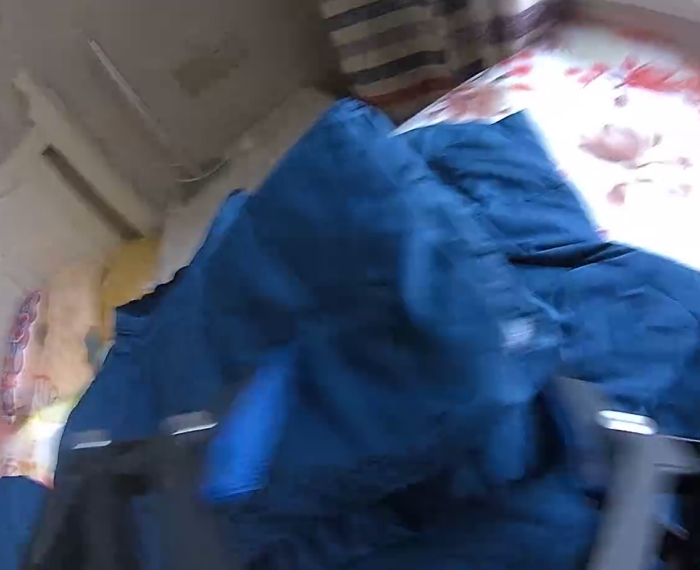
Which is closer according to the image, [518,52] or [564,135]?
[564,135]

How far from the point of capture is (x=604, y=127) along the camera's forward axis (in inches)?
7.35

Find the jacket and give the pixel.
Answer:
(376, 243)

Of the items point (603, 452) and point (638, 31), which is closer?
point (603, 452)

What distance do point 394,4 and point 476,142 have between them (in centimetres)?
48.6

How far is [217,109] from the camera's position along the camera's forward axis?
80.6 cm

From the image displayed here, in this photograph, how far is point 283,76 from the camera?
818mm

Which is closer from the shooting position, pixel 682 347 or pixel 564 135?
pixel 682 347

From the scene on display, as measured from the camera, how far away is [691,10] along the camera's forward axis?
0.152m

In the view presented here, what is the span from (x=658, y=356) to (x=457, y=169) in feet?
0.465

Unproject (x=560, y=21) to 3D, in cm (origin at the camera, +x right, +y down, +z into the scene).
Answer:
(20.1, -26.2, 26.9)

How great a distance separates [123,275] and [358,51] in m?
0.693

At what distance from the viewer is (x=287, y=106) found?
2.723ft

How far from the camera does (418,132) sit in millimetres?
232

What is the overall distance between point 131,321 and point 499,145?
0.323 m

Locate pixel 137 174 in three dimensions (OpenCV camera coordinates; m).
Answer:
(-0.534, -0.253, 0.811)

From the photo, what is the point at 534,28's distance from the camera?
26.6 cm

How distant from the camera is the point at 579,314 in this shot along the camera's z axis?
12.1cm
